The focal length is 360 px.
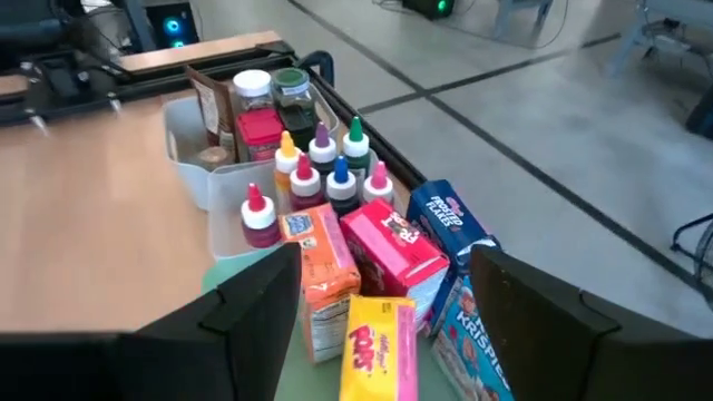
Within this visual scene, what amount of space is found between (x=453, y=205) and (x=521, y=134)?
2021 mm

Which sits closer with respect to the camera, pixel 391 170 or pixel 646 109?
pixel 391 170

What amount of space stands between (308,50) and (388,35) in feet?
2.377

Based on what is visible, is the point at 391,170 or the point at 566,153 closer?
the point at 391,170

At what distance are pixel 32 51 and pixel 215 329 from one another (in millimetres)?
667

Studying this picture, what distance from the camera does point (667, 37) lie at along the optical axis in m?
2.402

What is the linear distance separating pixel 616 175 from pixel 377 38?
6.587 feet

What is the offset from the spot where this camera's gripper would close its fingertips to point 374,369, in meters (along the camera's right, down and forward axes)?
(0.000, 0.072, 0.081)

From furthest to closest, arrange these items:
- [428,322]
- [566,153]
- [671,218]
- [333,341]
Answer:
[566,153] → [671,218] → [428,322] → [333,341]

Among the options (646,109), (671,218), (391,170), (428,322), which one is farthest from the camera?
(646,109)

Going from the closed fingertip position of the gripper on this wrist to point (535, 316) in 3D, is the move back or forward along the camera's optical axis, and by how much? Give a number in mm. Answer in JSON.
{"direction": "back", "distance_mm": 36}

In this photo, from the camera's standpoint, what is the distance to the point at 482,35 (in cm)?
306.1

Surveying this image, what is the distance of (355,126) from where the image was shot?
37.7 cm

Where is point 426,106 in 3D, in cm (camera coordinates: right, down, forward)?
(43.9, -56.9, 223.0)

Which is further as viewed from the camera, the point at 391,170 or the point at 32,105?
the point at 32,105

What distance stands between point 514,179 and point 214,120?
162.6cm

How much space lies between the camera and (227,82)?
0.659 meters

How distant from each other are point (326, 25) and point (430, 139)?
177.9cm

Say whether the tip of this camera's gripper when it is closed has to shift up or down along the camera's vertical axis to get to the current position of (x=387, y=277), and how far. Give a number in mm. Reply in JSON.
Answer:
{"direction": "down", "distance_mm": 35}

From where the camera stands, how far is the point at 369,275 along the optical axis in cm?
26.6

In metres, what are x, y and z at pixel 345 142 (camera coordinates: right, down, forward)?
(-0.009, -0.059, 0.379)

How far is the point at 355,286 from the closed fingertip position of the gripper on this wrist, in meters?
0.134

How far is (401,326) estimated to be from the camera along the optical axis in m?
0.208

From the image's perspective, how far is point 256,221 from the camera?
307 millimetres

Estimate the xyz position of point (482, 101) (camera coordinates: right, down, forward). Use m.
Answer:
(0.814, -0.615, 2.293)

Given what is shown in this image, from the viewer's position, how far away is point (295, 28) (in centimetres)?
305.8

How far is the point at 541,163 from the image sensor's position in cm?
186.9
